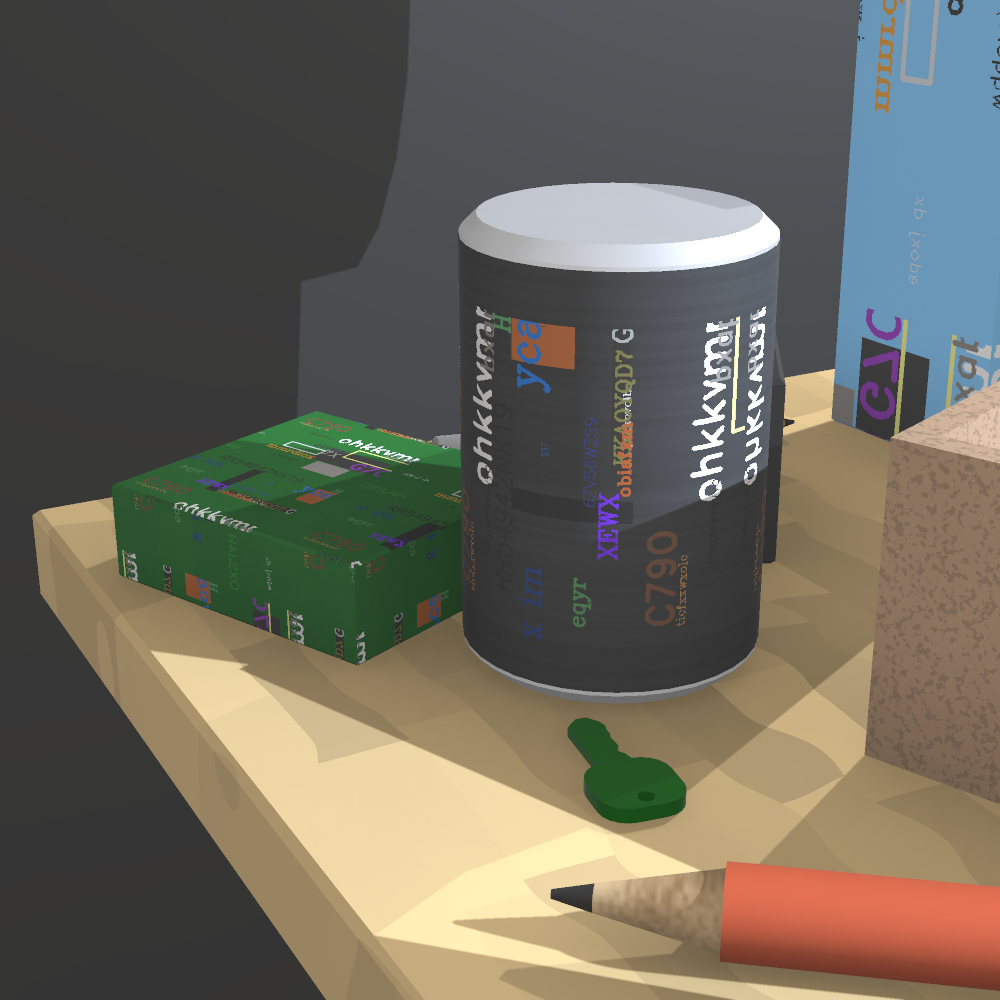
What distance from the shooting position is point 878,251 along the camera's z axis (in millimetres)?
573

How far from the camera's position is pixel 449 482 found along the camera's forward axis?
18.79 inches

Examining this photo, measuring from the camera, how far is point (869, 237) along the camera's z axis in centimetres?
57.5

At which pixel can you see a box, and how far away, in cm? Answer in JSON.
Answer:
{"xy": [304, 533], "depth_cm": 44.4}

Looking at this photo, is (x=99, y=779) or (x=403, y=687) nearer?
(x=403, y=687)

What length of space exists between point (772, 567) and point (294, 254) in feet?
1.338

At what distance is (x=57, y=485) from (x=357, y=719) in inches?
17.51

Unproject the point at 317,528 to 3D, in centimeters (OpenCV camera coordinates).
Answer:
(-4.6, 0.7, 44.7)

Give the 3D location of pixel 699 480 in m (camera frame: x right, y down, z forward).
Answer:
(0.045, -0.004, 0.398)

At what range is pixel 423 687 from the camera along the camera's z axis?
42.6cm

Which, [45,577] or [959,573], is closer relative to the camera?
[959,573]

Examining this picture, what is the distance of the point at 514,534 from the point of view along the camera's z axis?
0.407 m

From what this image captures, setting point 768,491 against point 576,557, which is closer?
point 576,557

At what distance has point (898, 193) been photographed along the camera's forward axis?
1.839ft

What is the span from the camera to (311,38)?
806 mm

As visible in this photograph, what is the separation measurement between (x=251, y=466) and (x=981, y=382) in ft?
0.743

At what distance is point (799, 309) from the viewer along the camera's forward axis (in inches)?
39.01

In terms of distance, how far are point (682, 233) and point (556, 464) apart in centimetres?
5.8
